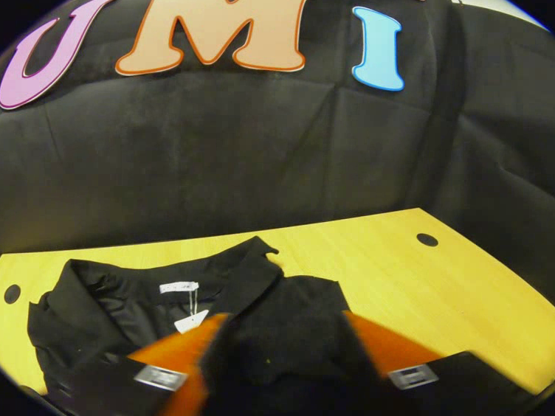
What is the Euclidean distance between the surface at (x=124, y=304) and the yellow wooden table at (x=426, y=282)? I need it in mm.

425 mm.

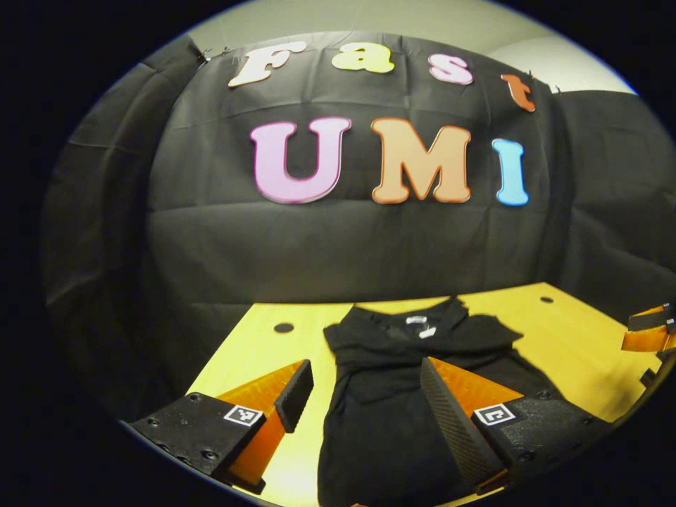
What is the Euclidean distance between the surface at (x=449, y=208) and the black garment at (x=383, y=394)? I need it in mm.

606 mm.

